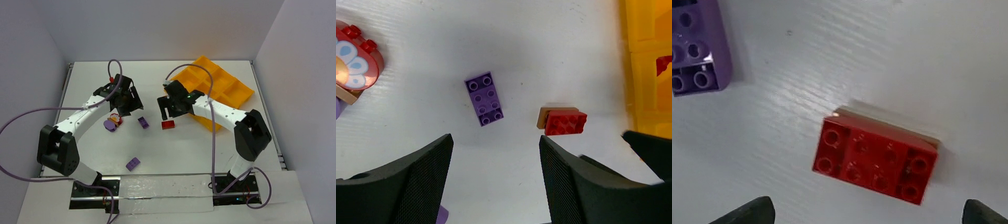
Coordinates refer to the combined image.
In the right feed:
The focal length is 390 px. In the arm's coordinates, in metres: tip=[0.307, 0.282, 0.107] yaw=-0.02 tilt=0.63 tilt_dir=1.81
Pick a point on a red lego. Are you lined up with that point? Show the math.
Red lego: pixel (875, 160)
Going straight down, the gripper lands at: (892, 164)
Gap right in the image ≈ -0.009 m
Gap up in the image ≈ 0.002 m
Image right, in the arm's axes = (cos(yaw), sin(yaw)) = (cos(-0.02), sin(-0.02)) = (1.000, -0.020)
Image up, in the arm's axes = (-sin(yaw), cos(yaw)) = (0.020, 1.000)
Move = gap right × image right + gap up × image up = -0.009 × (1.000, -0.020) + 0.002 × (0.020, 1.000) = (-0.009, 0.002) m
Target = tip + move = (0.307, 0.282) + (-0.009, 0.002) = (0.298, 0.284) m
Distance to move = √((-0.009)² + 0.002²) = 0.009 m
Lined up (within 0.02 m)? 0.009 < 0.02, so yes
